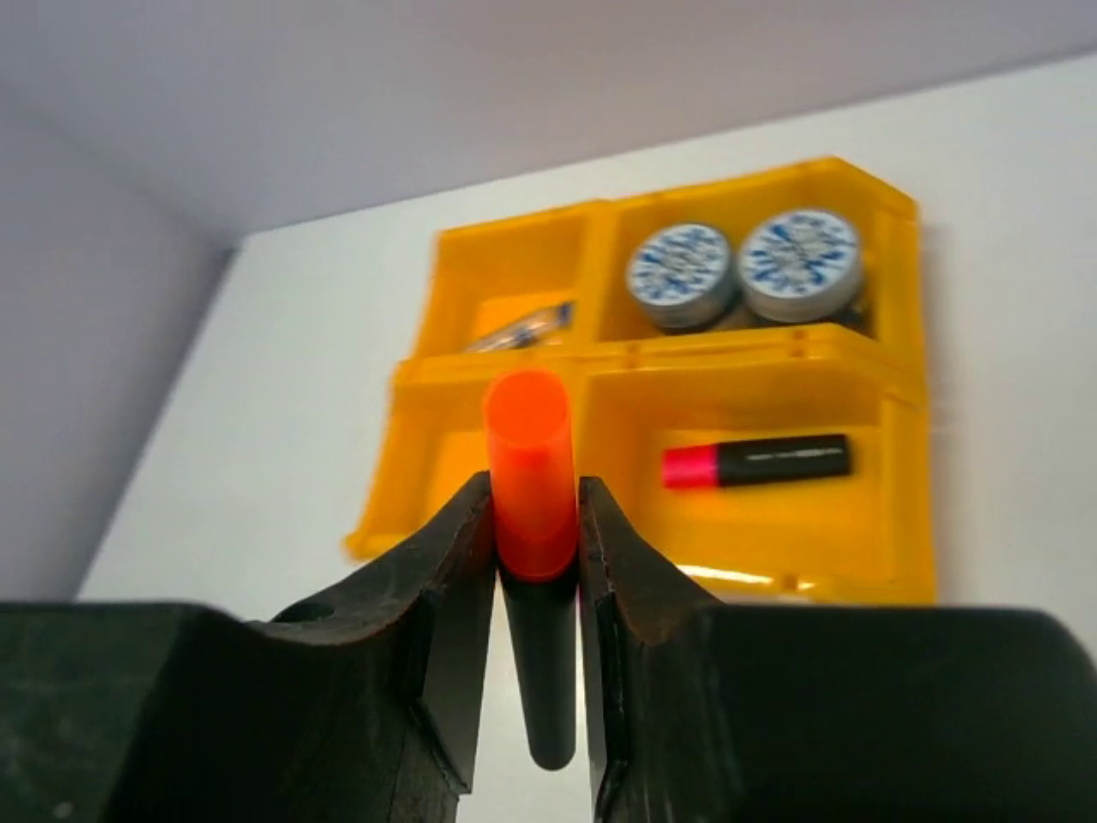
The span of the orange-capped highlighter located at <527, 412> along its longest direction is 40 mm.
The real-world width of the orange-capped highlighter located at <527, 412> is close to 15 mm.
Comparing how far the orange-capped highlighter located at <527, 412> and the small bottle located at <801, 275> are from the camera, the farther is the small bottle.
